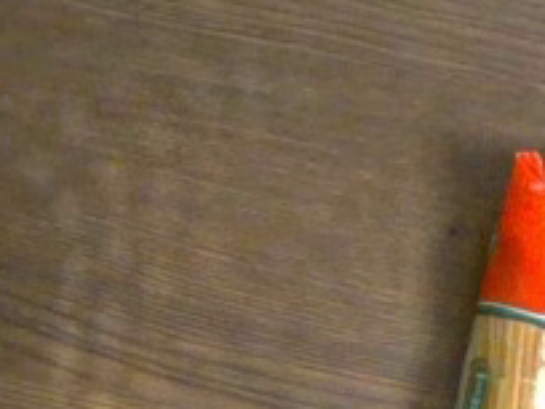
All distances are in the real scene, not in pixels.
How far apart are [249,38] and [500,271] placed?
15.7 cm

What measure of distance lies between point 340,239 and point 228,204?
53 mm

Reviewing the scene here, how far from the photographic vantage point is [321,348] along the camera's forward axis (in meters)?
0.377

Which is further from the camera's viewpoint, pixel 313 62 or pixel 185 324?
pixel 313 62

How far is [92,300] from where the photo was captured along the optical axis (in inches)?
14.97

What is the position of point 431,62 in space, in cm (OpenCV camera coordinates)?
(7.4, -6.6, 41.1)

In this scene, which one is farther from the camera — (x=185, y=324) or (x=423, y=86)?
(x=423, y=86)

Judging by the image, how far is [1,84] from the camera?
0.404 m

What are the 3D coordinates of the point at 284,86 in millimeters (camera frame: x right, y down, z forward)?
(5, -54, 406)

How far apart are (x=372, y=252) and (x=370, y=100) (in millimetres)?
72

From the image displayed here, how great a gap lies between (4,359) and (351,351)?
15.1cm

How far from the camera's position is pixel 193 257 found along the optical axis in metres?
0.386

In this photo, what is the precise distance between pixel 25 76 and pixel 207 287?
13.3 centimetres

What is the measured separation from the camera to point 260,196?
0.393 m

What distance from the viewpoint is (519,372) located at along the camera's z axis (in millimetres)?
340

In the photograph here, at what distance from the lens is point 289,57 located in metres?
0.410

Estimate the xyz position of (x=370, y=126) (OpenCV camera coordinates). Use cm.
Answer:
(4.4, -3.5, 40.2)

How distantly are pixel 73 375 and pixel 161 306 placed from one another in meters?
0.049

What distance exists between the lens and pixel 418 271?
386 millimetres

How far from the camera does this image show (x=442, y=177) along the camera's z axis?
39.7cm
